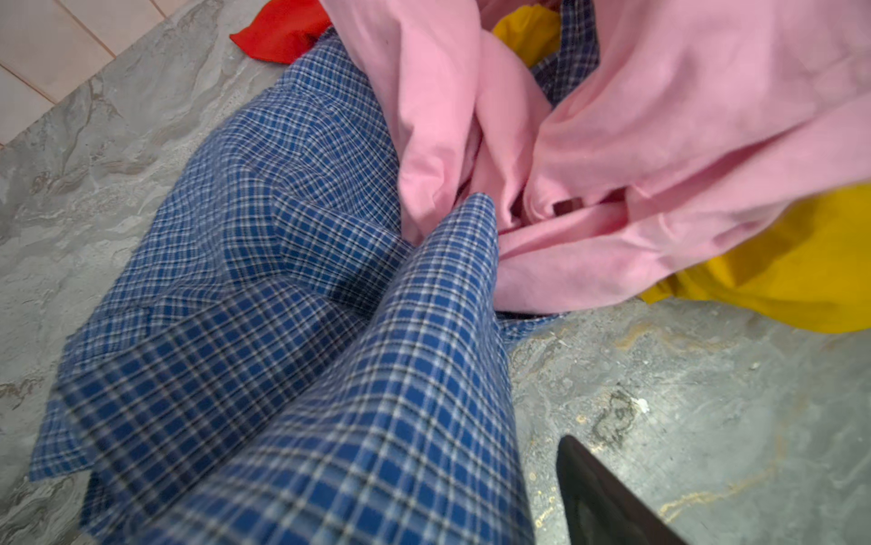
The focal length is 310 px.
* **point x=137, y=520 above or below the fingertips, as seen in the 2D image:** below
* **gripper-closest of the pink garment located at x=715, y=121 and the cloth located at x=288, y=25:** the pink garment
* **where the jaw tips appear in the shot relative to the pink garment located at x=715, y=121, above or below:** below
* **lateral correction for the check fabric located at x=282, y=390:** left
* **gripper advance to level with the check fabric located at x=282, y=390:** 2.6 cm
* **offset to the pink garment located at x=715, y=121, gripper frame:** 7.9 cm right; 8.6 cm up; 2.9 cm forward
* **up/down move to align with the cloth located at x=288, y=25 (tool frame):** 15.9 cm up
